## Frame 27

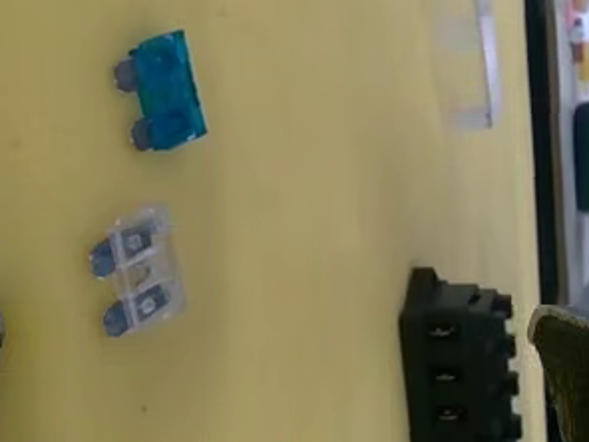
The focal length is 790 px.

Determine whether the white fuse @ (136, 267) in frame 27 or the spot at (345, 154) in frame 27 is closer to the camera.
The white fuse @ (136, 267) in frame 27
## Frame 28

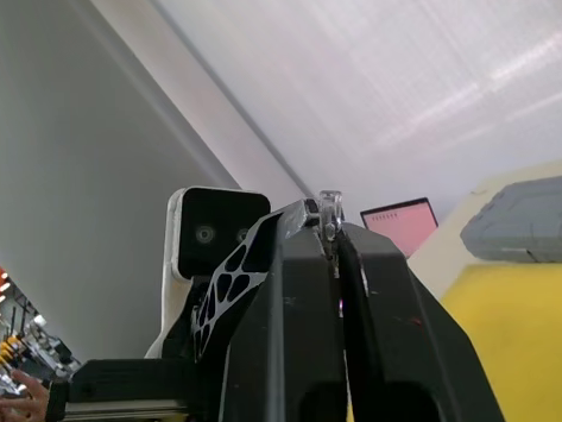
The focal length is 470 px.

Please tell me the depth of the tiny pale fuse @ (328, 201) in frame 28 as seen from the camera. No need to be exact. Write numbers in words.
Ten centimetres
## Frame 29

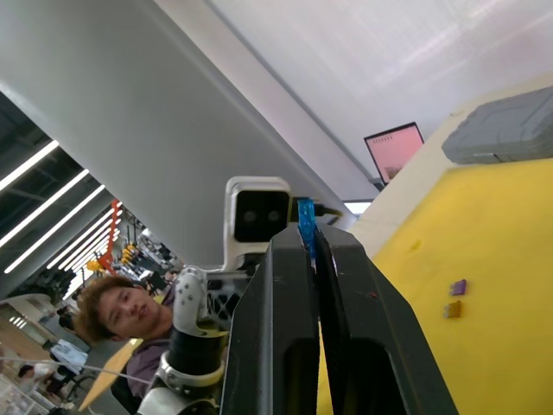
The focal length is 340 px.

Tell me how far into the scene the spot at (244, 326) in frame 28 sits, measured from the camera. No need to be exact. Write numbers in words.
Seven centimetres
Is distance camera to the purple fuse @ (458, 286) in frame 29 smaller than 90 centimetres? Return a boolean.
True
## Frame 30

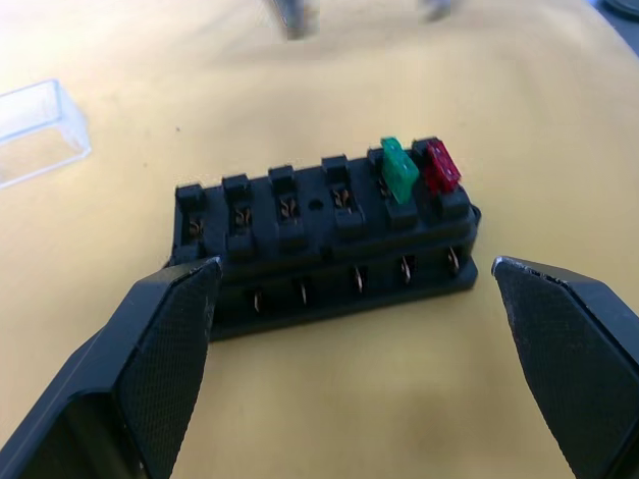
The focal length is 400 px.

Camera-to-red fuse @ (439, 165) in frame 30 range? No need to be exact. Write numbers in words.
Twelve centimetres
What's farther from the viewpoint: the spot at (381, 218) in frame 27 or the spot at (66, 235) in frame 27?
The spot at (381, 218) in frame 27
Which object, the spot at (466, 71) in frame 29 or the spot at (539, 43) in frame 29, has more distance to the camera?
The spot at (466, 71) in frame 29
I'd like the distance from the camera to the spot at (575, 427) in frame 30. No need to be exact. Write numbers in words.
Seven centimetres
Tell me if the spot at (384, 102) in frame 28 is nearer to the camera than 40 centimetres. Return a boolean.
False
